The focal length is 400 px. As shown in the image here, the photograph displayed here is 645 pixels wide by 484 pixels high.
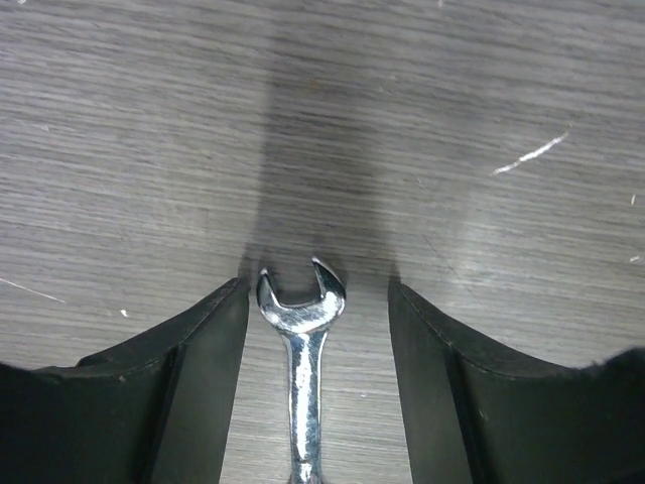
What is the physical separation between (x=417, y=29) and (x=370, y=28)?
0.044ft

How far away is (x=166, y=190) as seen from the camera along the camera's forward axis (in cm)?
13.4

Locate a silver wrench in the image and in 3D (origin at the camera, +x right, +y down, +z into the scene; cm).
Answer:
(302,344), at (-0.8, 4.1, 15.9)

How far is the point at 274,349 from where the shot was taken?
0.17m

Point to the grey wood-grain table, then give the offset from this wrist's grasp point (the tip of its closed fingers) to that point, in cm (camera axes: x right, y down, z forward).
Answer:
(151, 122), offset (-5.2, -5.5, -2.5)

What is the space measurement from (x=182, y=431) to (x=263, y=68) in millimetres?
98

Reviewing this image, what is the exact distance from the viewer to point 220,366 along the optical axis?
108 mm

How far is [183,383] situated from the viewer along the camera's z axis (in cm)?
8.1

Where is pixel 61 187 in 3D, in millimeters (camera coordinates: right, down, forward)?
(-89, -19, 134)

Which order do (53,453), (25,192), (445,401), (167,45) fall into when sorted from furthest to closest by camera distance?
(25,192) > (167,45) > (445,401) > (53,453)

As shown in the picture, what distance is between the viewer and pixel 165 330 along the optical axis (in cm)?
9.4

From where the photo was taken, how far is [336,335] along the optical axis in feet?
0.53

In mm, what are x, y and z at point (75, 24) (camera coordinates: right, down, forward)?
(-71, -63, 112)

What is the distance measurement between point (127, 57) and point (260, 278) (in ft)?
0.27

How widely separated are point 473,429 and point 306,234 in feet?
0.29

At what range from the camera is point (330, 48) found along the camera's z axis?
0.12m

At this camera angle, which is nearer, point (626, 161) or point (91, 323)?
point (626, 161)

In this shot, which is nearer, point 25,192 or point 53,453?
point 53,453

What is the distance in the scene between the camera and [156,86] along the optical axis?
0.392ft
